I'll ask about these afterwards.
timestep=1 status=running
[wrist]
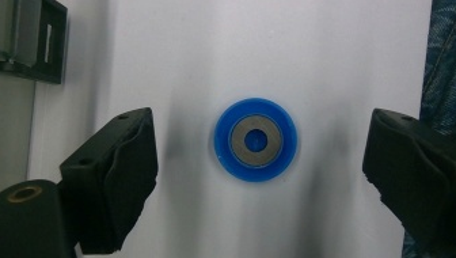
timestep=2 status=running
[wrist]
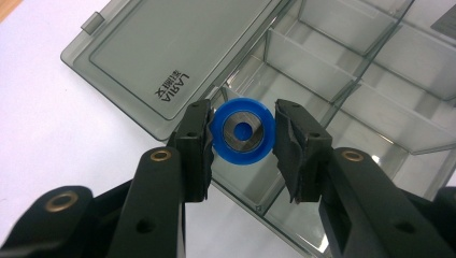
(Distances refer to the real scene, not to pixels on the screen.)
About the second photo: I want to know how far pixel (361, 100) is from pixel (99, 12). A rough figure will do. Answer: 23 cm
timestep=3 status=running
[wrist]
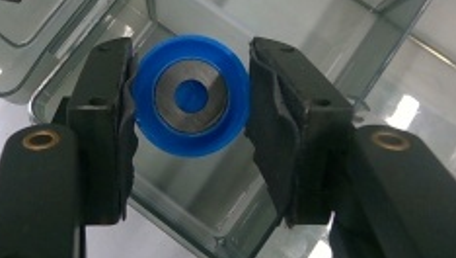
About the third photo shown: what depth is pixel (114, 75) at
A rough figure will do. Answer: 8 cm
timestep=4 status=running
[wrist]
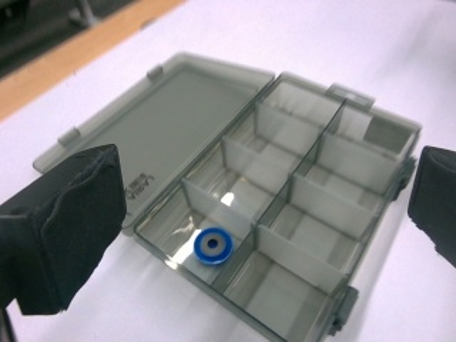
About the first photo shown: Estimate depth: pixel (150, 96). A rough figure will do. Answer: 11 cm
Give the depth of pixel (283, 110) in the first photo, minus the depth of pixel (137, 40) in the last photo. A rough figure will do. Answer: -31 cm
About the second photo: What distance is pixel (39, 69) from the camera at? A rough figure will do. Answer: 21 cm
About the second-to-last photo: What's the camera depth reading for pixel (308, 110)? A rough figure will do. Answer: 8 cm
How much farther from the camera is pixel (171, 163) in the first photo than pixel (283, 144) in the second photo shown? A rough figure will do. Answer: 2 cm
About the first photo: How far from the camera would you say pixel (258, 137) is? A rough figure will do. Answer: 11 cm
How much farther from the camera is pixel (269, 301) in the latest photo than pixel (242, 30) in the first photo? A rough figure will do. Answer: 10 cm
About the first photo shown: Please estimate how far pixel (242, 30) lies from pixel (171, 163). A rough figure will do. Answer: 6 cm
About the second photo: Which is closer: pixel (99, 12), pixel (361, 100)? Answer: pixel (361, 100)
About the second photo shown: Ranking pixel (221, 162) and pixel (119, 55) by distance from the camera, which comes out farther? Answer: pixel (119, 55)
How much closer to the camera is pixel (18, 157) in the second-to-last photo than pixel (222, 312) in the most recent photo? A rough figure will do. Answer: 14 cm
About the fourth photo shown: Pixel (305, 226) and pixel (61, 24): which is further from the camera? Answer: pixel (61, 24)
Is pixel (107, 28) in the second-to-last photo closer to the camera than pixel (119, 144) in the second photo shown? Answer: yes
